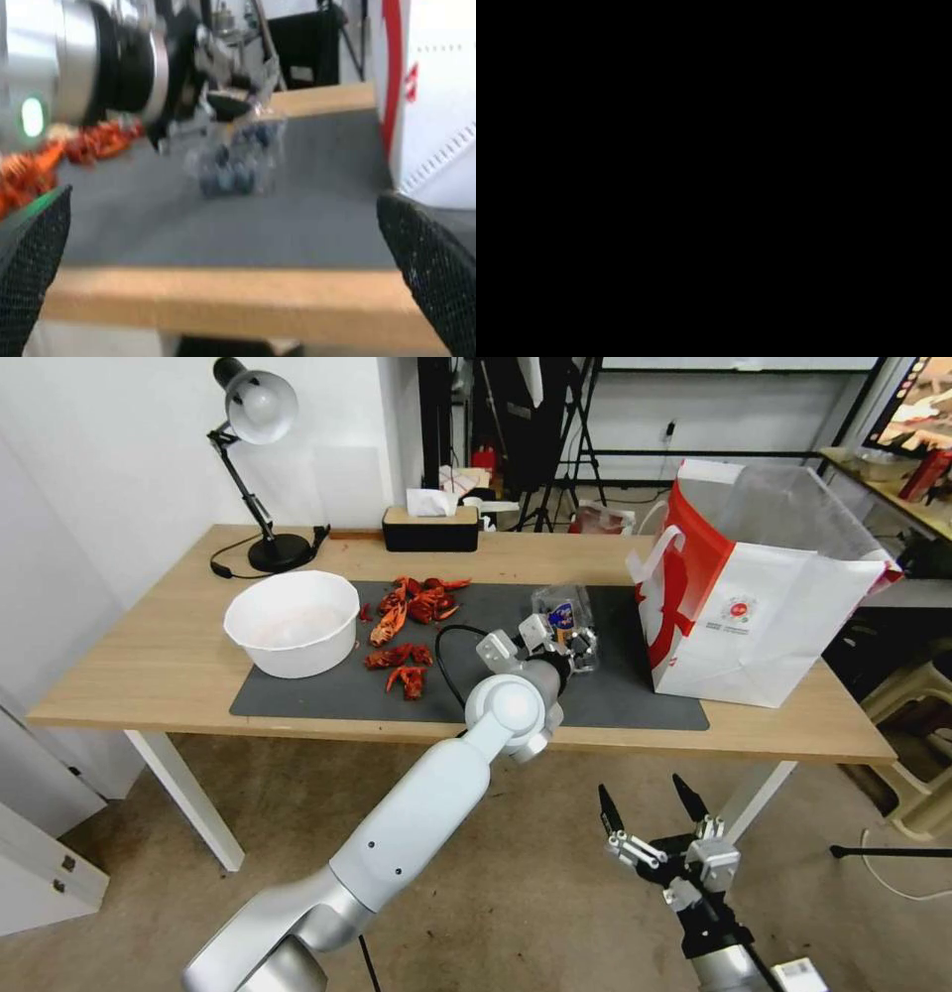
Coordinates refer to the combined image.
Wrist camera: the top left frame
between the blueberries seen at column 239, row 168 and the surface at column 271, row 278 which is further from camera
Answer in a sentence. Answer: Of the blueberries seen at column 239, row 168 and the surface at column 271, row 278, the one with the larger depth is the blueberries seen at column 239, row 168.
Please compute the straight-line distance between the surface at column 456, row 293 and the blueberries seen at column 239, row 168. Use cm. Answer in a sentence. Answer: The distance from the surface at column 456, row 293 to the blueberries seen at column 239, row 168 is 28.9 centimeters.
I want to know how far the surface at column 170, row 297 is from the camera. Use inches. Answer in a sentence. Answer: The distance between the lens and the surface at column 170, row 297 is 9.9 inches.
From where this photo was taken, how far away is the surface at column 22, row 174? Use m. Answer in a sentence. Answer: The surface at column 22, row 174 is at a depth of 0.451 meters.
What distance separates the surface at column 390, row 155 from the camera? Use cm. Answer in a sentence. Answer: The camera is separated from the surface at column 390, row 155 by 35.1 centimeters.
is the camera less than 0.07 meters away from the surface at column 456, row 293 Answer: No
